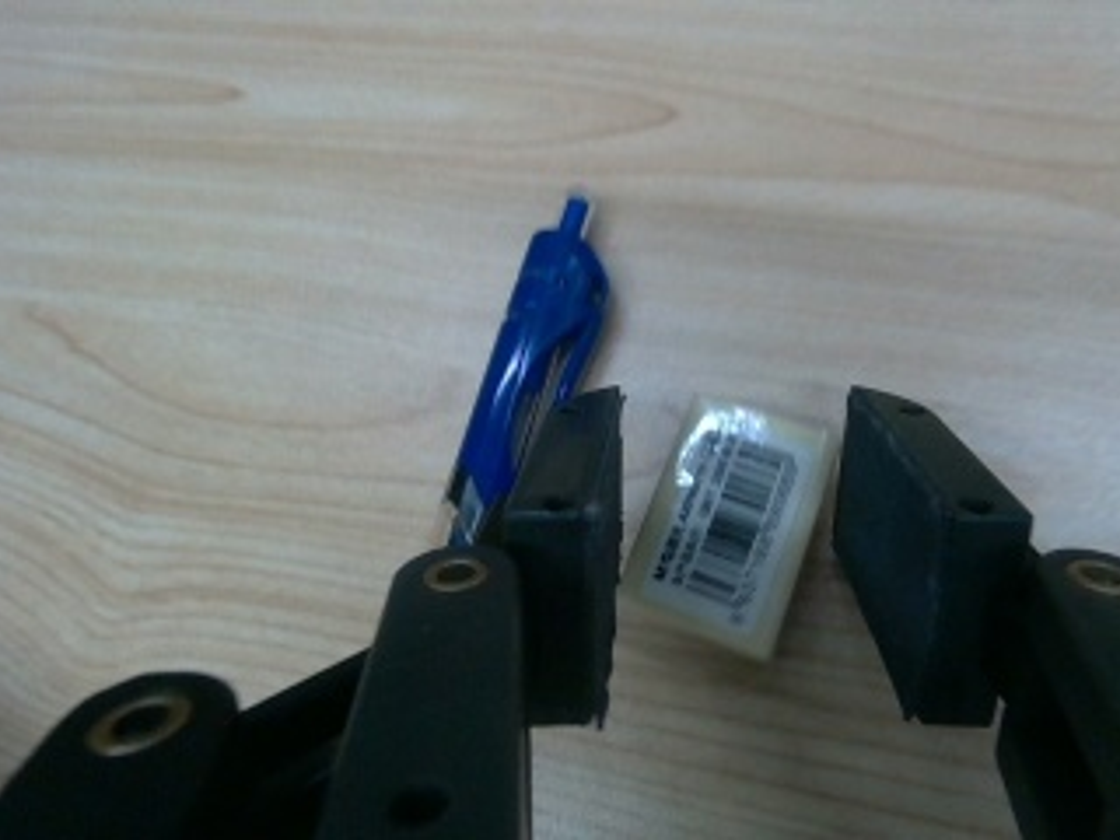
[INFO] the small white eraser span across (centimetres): 2.1
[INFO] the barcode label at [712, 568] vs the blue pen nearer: barcode label
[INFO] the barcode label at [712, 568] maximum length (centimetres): 2.4
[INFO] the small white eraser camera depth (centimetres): 10.5
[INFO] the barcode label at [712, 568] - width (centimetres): 1.4
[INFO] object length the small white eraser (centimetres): 3.1
